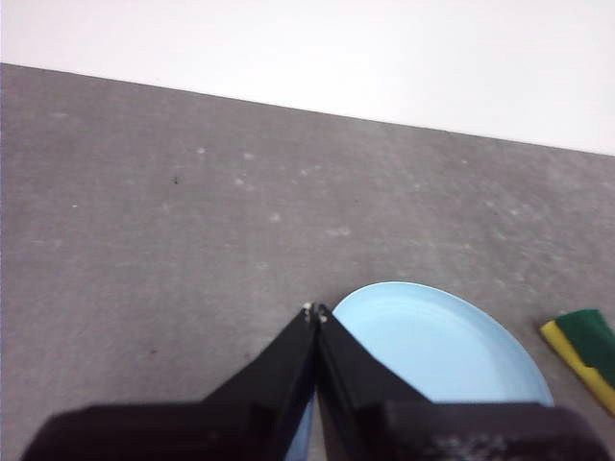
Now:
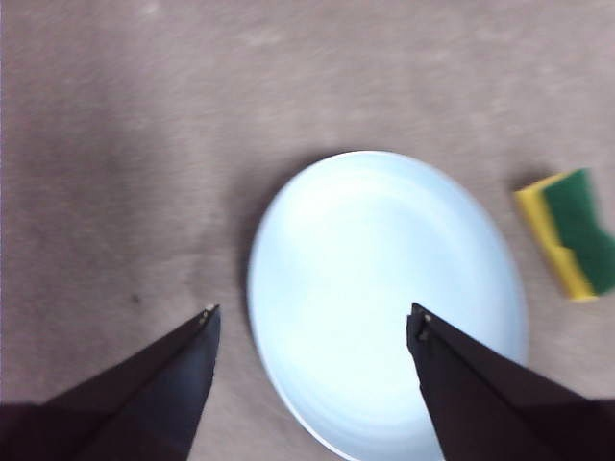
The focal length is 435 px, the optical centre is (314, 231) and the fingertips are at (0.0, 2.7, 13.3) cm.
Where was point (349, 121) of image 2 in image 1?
[396, 276]
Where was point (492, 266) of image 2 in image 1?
[525, 371]
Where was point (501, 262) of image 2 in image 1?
[530, 369]
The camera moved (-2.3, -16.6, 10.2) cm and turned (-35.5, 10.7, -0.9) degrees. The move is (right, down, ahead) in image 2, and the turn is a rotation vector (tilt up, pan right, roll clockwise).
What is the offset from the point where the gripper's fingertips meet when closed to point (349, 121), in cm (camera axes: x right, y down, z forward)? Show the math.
Same point in image 1: (396, 276)
Lens distortion: small
Without the rotation = (396, 276) rotated by (35.5, -10.7, 0.9) degrees = (318, -14)
Shift in y = -14 − 121 = -135 px
Pixels from centre = -14 − 231 = -245 px
Depth = (focal length × move down − pixels from centre × move ahead) ÷ shift = (435 × (-16.6) − (-245) × 10.2) ÷ (-135) = (-7221 − (-2499)) ÷ (-135) = -4722 ÷ (-135) = 35.0 cm
Right of the camera = (x − centre x) × depth ÷ focal length = (349 − 314) × 35.0 ÷ 435 = 2.8 cm
Down from the camera = (y − centre y) × depth ÷ focal length = (121 − 231) × 35.0 ÷ 435 = -8.9 cm
From the fingertips = (right, down, depth) − fingertips = (2.8, -8.9, 35.0) − (0.0, 2.7, 13.3) = (2.8, -11.6, 21.7) cm
Between the fingers? no
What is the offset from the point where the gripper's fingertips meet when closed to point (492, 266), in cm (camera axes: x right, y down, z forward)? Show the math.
Same point in image 1: (525, 371)
Lens distortion: small
Without the rotation = (525, 371) rotated by (35.5, -10.7, 0.9) degrees = (430, 94)
Shift in y = 94 − 266 = -172 px
Pixels from centre = 94 − 231 = -137 px
Depth = (focal length × move down − pixels from centre × move ahead) ÷ shift = (435 × (-16.6) − (-137) × 10.2) ÷ (-172) = (-7221 − (-1397.4)) ÷ (-172) = -5823.6 ÷ (-172) = 33.9 cm
Right of the camera = (x − centre x) × depth ÷ focal length = (492 − 314) × 33.9 ÷ 435 = 13.9 cm
Down from the camera = (y − centre y) × depth ÷ focal length = (266 − 231) × 33.9 ÷ 435 = 2.7 cm
From the fingertips = (right, down, depth) − fingertips = (13.9, 2.7, 33.9) − (0.0, 2.7, 13.3) = (13.9, 0.0, 20.6) cm
Between the fingers? no
